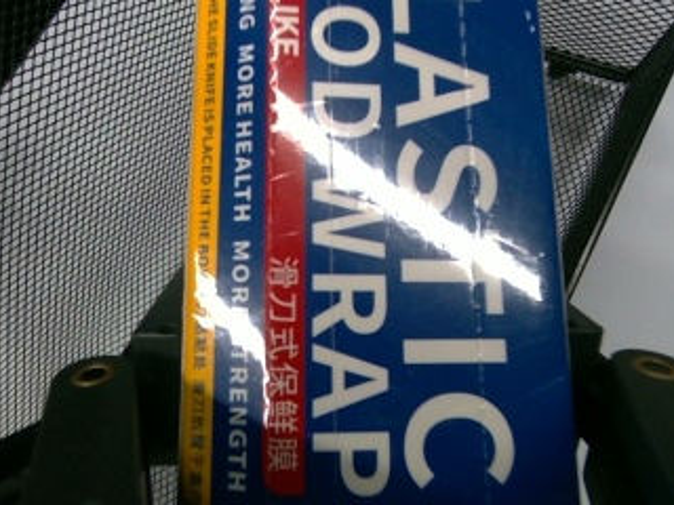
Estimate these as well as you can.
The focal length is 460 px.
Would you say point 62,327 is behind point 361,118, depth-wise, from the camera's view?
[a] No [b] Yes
b

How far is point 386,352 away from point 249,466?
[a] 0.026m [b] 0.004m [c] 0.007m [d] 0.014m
a

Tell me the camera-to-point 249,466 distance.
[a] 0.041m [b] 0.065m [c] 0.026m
b

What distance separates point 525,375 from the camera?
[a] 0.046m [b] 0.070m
b

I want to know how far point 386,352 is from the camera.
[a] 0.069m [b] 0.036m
a

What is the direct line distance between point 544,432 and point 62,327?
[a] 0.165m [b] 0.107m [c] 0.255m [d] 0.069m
c

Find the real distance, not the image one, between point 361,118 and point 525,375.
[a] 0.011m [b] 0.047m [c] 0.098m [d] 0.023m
b

